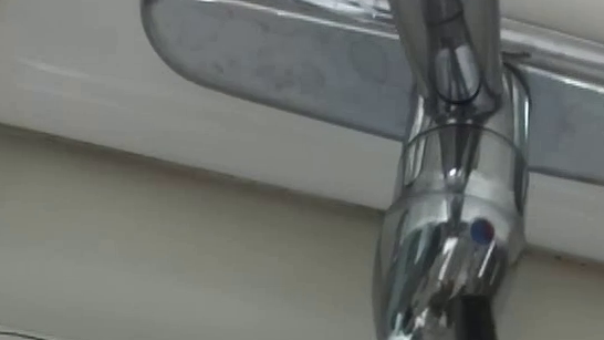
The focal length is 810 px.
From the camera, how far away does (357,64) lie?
12.94 inches

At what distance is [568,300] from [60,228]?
0.769ft

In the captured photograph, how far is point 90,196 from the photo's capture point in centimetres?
39.2

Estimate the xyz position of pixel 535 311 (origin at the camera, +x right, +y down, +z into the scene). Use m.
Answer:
(0.109, 0.066, 0.365)

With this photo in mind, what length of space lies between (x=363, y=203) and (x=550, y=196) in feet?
0.284

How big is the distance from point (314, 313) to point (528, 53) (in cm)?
14.9

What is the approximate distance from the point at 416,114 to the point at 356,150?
0.243ft

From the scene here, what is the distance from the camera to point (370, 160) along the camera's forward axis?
359 millimetres

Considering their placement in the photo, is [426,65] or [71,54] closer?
[426,65]

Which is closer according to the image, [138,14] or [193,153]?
[138,14]

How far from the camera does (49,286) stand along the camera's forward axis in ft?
1.213

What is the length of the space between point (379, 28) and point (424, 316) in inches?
5.29

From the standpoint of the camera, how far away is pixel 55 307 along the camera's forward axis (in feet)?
1.197

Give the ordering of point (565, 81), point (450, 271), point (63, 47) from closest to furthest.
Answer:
point (450, 271)
point (565, 81)
point (63, 47)

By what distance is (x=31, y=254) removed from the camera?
378 millimetres

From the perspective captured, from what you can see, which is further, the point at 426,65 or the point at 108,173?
the point at 108,173

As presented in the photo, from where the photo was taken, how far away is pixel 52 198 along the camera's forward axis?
392 mm

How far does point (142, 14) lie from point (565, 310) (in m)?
0.225

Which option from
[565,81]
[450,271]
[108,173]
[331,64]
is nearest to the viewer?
[450,271]

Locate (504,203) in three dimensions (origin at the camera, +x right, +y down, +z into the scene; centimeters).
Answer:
(6.3, 1.0, 24.8)

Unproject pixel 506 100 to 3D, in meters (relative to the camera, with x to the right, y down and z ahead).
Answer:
(0.070, -0.024, 0.275)

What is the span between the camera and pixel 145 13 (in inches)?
13.57

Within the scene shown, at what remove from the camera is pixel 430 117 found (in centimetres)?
27.1
